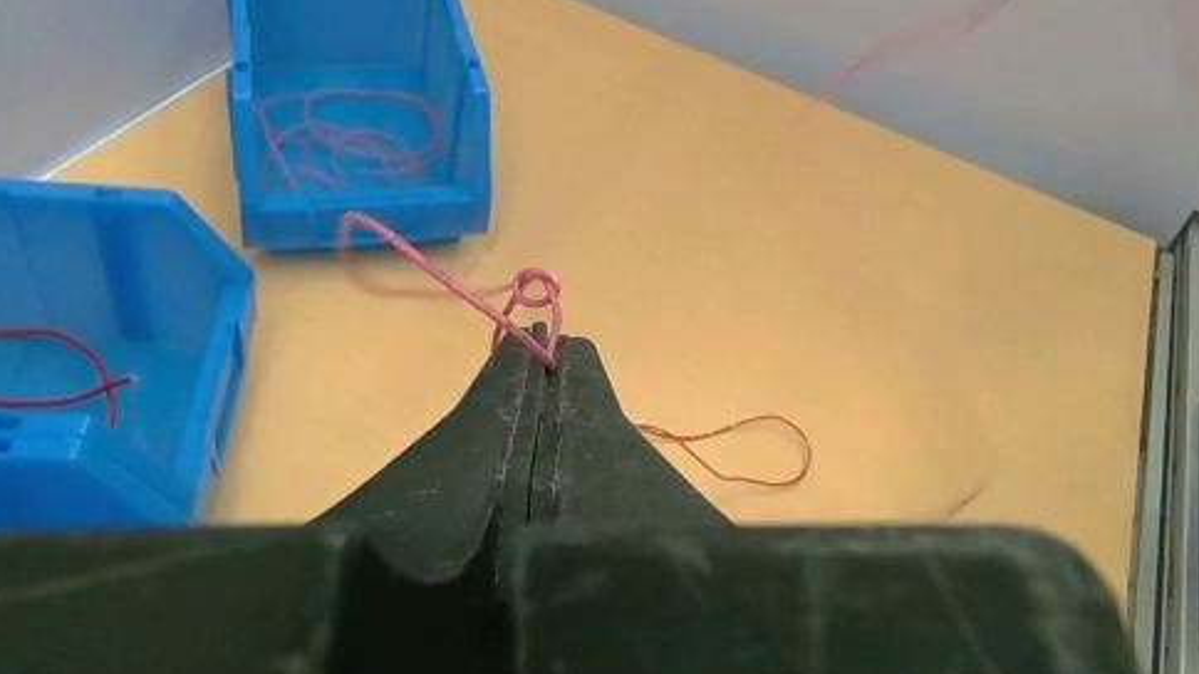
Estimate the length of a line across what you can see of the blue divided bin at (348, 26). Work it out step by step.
Actual size ≈ 15.1 cm
Edge pixels: (228, 91), (486, 85)
Apparent size = √((486 − 228)² + (91 − 85)²) = 258 px
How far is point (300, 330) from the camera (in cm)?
58.0
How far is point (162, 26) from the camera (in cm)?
68.9
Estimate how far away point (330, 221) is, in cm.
59.2
